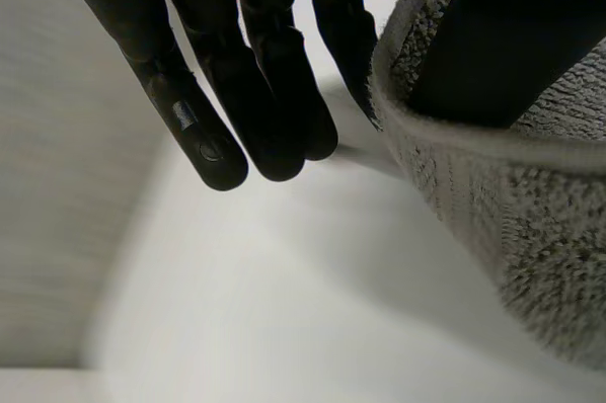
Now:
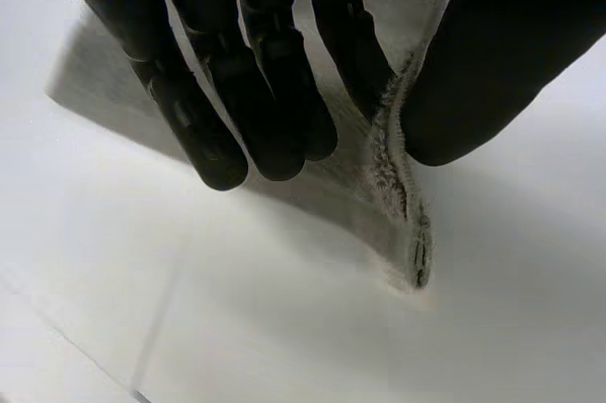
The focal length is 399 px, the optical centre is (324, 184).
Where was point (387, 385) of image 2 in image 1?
out of view
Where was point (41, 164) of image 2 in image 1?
[255, 359]
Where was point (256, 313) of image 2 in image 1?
out of view
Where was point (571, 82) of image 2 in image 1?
out of view
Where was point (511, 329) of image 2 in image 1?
out of view
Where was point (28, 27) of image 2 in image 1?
[244, 204]
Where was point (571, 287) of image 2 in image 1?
out of view
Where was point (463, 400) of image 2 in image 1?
out of view
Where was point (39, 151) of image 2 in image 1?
[253, 343]
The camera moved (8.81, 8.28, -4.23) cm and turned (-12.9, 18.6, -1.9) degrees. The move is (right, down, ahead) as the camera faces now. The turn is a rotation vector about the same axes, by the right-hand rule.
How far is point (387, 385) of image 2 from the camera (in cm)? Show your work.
Same point in image 1: out of view, so can't triangulate
Depth by eye ≈ 25.1 cm
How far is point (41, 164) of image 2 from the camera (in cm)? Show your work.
Same point in image 1: (255, 359)
Lens distortion: small
Without the rotation = (255, 359) rotated by (12.9, -18.6, 1.9) degrees = (114, 268)
Parallax in y = 268 − 164 = 104 px
Pixels from centre = 268 − 184 = 84 px
Depth = (focal length × move down − pixels from centre × move ahead) / parallax = (399 × 8.28 − 84 × (-4.23)) / 104 = (3303.72 − (-355.32)) / 104 = 3659.04 / 104 = 35.2 cm
